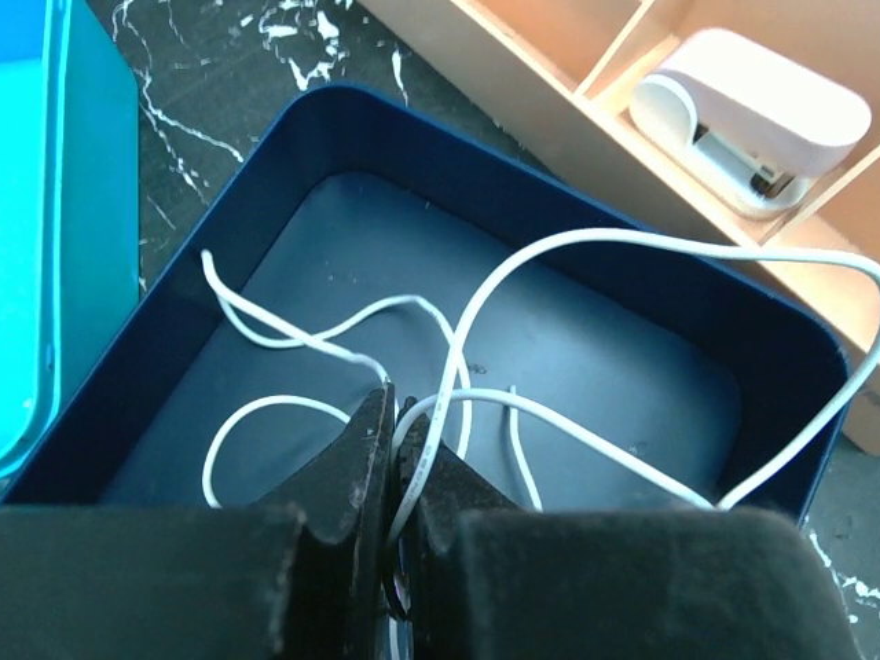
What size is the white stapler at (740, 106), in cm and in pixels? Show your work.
Actual span ≈ 5.9 cm
Endpoints: (673, 52), (822, 173)
Span in pixels = sqrt((822 - 673)^2 + (173 - 52)^2) = 192 px
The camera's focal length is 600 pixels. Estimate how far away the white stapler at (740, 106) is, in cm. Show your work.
Distance = focal length * actual span / span in pixels = 600 * 5.9 / 192 = 18.4 cm
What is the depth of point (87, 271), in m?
0.19
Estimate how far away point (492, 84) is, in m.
0.23
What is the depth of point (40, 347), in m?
0.17
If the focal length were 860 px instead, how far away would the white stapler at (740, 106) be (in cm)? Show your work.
Distance = focal length * actual span / span in pixels = 860 * 5.9 / 192 = 26.4 cm
